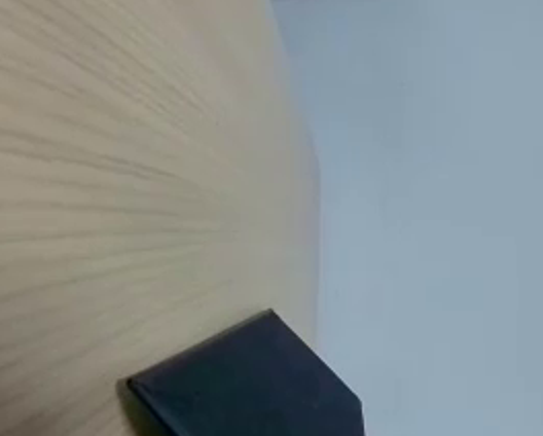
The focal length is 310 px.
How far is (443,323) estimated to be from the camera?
2.880ft

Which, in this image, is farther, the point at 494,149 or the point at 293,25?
the point at 293,25

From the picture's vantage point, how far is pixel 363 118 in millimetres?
1022

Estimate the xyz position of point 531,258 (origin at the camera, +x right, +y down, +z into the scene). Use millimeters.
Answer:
(841, 79, 848)

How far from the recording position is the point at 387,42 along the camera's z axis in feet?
3.408

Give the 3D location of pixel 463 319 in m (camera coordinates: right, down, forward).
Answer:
(0.620, 0.292, 0.867)

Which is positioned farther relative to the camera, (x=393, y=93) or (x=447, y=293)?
(x=393, y=93)

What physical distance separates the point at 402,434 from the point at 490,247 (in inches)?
27.23

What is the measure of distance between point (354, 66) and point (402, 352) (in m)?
0.960

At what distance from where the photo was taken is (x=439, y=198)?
93.8 cm

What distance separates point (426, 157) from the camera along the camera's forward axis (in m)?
0.963

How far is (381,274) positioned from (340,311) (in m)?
0.176

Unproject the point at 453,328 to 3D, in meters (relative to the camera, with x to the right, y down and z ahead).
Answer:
(0.589, 0.321, 0.870)

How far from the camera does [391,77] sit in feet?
3.347

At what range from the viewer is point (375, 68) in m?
1.035

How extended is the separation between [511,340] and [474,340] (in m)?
0.136

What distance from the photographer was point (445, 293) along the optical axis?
2.926 feet

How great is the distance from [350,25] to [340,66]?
0.178 meters

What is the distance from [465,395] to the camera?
2.696 ft

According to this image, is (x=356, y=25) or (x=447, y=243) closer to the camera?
(x=447, y=243)

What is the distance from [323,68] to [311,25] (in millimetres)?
192
